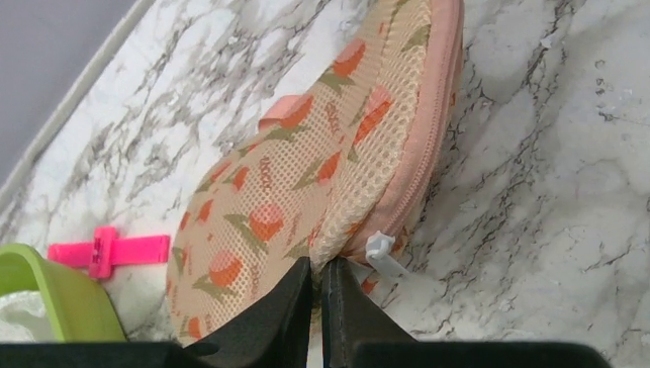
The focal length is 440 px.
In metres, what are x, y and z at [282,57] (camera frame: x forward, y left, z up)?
(0.401, 0.037, 0.113)

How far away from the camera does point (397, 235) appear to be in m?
0.14

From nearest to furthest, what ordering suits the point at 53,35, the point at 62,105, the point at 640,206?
the point at 640,206 < the point at 53,35 < the point at 62,105

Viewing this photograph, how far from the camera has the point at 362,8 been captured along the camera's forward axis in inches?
14.72

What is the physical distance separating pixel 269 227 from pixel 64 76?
1.477 feet

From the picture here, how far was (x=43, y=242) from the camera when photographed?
1.625ft

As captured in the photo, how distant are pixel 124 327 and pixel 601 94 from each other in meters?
0.43

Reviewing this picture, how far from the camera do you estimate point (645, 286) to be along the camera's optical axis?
9.11 inches

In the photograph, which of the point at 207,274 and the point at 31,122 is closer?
the point at 207,274

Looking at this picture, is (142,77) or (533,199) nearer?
(533,199)

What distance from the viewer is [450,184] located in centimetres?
29.8

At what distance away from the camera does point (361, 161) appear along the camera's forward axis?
13.6 cm

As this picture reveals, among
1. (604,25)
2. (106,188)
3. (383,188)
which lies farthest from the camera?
(106,188)

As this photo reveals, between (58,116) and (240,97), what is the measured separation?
11.11 inches

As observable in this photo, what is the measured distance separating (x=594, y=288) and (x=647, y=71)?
136 millimetres

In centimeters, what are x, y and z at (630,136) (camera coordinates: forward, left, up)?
(25.5, -18.3, 2.8)

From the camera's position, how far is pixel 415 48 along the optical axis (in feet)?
0.45

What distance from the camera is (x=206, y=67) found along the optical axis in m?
0.45

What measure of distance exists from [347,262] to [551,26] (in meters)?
0.25

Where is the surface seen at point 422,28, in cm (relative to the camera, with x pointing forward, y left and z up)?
(14.1, -3.1, 4.9)

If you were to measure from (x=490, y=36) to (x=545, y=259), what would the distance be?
0.16 meters

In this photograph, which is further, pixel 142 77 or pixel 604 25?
pixel 142 77

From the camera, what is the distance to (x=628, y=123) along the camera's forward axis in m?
0.26
